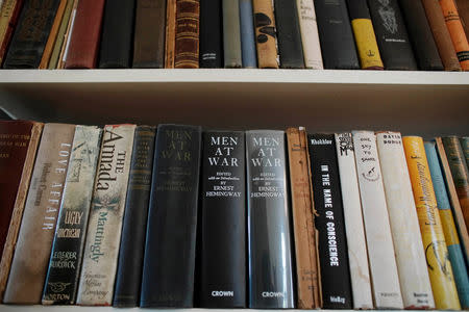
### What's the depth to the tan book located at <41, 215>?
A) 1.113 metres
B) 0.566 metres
B)

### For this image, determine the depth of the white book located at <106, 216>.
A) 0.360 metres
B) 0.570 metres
B)

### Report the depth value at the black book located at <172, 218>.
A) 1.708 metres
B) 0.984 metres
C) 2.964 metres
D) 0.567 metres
D)

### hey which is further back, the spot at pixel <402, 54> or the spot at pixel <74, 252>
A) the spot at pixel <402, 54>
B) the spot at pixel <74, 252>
A)

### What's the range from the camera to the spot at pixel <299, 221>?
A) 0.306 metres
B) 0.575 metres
B)

